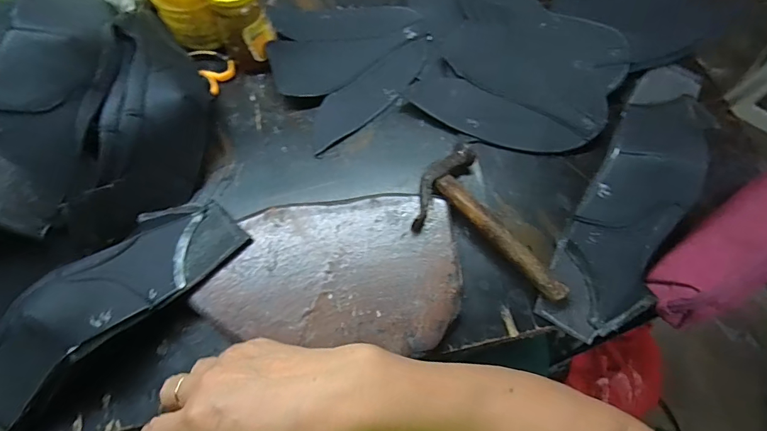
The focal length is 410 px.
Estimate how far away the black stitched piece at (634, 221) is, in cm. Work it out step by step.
Edge pixels: (695, 74), (574, 337)
Real size ≈ 29.5 cm
Size in pixels = √((695 - 574)² + (337 - 74)²) = 289 px
Distance from the camera = focal length × real size / size in pixels = 410 × 29.5 / 289 = 41.9 cm
